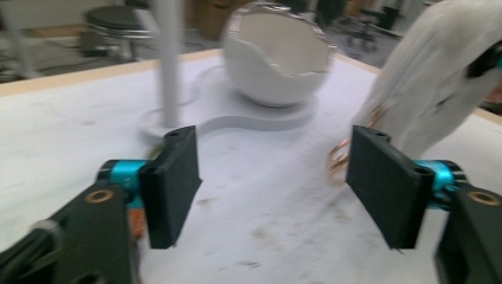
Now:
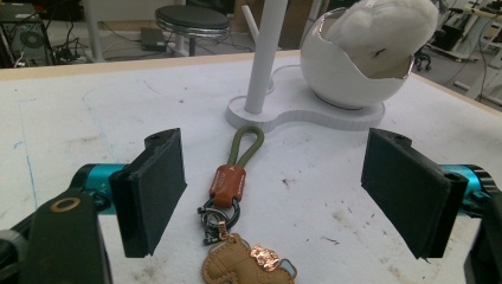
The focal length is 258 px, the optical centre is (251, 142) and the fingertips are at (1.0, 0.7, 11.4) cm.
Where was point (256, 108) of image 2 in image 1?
[172, 120]
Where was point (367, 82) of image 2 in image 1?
[287, 78]
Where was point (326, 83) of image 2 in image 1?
[249, 83]
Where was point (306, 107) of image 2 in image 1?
[231, 111]
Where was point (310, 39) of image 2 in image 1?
[228, 38]
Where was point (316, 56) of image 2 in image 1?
[235, 55]
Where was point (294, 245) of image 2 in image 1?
[208, 277]
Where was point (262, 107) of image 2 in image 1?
[180, 118]
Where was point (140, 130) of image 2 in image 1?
[31, 166]
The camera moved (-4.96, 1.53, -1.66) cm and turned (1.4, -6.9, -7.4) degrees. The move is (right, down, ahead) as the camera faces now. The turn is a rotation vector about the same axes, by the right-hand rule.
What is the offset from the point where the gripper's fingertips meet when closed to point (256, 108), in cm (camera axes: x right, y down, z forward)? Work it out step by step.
Match in image 1: (172, 120)
Lens distortion: small
With the camera's turn undone = (172, 120) rotated by (-1.4, 6.9, 7.4) degrees = (208, 119)
Disparity in x = 208 - 256 = -48 px
Pixels from centre = 208 - 251 = -43 px
Depth = (focal length * move right - pixels from centre * move ahead) / disparity = (258 * (-4.96) - (-43) * (-1.66)) / (-48) = (-1279.68 - 71.38) / (-48) = -1351.06 / (-48) = 28.1 cm
Right of the camera = (x - centre x) * depth / focal length = (256 - 251) * 28.1 / 258 = 0.5 cm
Down from the camera = (y - centre y) * depth / focal length = (108 - 142) * 28.1 / 258 = -3.7 cm
From the fingertips = (right, down, depth) - fingertips = (0.5, -3.7, 28.1) - (1.0, 0.7, 11.4) = (-0.5, -4.4, 16.7) cm
If I closed now, would that point be between the fingertips? no
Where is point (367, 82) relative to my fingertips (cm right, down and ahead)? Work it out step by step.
Match in image 1: (287, 78)
Lens distortion: small
With the camera's turn undone = (287, 78) rotated by (-1.4, 6.9, 7.4) degrees = (327, 90)
Disparity in x = 327 - 367 = -40 px
Pixels from centre = 327 - 251 = 76 px
Depth = (focal length * move right - pixels from centre * move ahead) / disparity = (258 * (-4.96) - 76 * (-1.66)) / (-40) = (-1279.68 - (-126.16)) / (-40) = -1153.52 / (-40) = 28.8 cm
Right of the camera ~ 13.1 cm
Down from the camera ~ -6.7 cm
From the fingertips = (right, down, depth) - fingertips = (13.1, -6.7, 28.8) - (1.0, 0.7, 11.4) = (12.1, -7.4, 17.4) cm
If I closed now, would that point be between the fingertips? no
